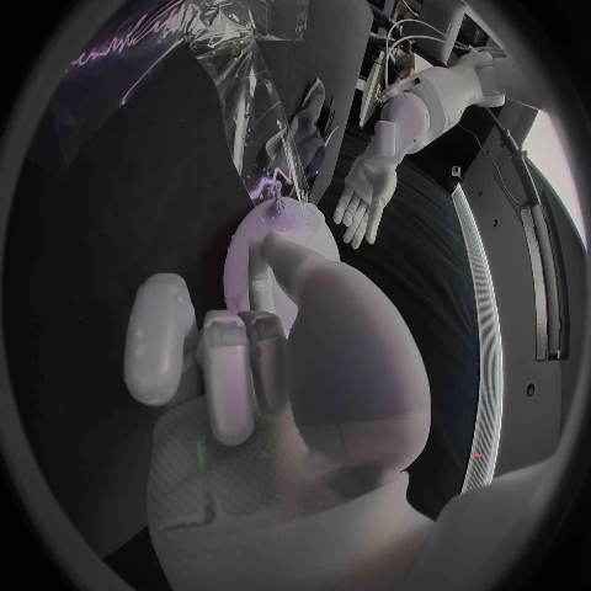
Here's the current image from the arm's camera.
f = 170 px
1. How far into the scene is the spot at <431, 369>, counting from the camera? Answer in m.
Depth: 0.745 metres.
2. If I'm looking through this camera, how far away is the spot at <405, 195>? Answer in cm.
I'd say 136.4 centimetres.
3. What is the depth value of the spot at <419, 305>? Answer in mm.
It's about 892 millimetres away.
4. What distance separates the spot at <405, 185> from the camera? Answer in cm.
Its depth is about 145.3 centimetres.
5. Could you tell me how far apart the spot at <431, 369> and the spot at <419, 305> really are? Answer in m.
Straight line: 0.338 metres.
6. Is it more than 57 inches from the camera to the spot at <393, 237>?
No.
